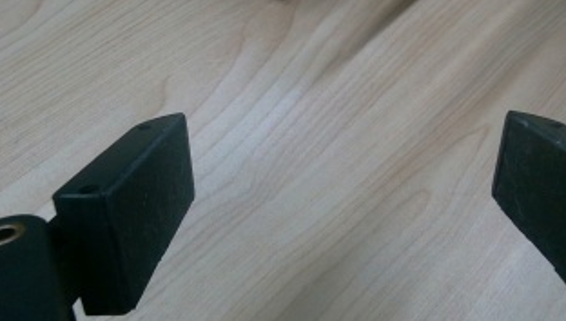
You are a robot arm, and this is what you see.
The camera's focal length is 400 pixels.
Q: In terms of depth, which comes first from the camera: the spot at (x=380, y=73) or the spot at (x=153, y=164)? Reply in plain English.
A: Of the two, the spot at (x=380, y=73) and the spot at (x=153, y=164), the one nearest the camera is the spot at (x=153, y=164).
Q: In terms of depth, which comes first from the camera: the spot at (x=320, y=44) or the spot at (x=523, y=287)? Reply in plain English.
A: Of the two, the spot at (x=320, y=44) and the spot at (x=523, y=287), the one nearest the camera is the spot at (x=523, y=287).
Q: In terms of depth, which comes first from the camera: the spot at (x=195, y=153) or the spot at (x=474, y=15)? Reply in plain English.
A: Of the two, the spot at (x=195, y=153) and the spot at (x=474, y=15), the one nearest the camera is the spot at (x=195, y=153).
